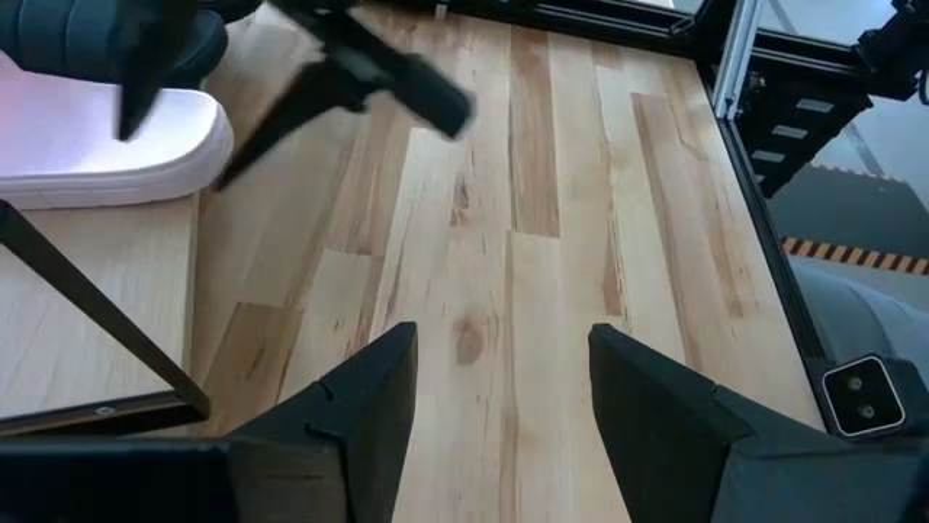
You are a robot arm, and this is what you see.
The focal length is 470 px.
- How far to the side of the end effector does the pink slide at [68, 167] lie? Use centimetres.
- Left: 22.7 cm
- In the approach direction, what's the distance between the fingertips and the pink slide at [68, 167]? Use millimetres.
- 158 mm
